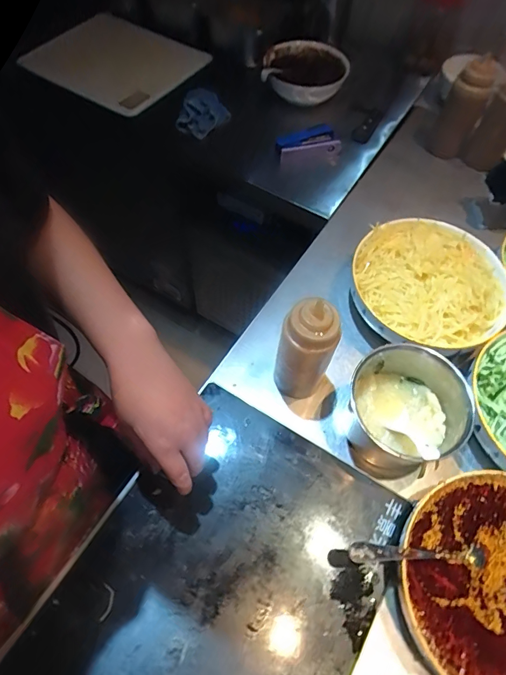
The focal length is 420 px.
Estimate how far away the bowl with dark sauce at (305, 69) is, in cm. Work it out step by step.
Edge pixels: (261, 73), (349, 73)
Actual span ≈ 17.9 cm
Span in pixels = 349 − 261 = 88 px
Distance from the camera = focal length × actual span ÷ span in pixels = 420 × 17.9 ÷ 88 = 85.4 cm
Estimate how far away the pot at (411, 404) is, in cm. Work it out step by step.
Edge pixels: (399, 344), (399, 478)
Actual span ≈ 16.8 cm
Span in pixels = 478 − 344 = 134 px
Distance from the camera = focal length × actual span ÷ span in pixels = 420 × 16.8 ÷ 134 = 52.7 cm
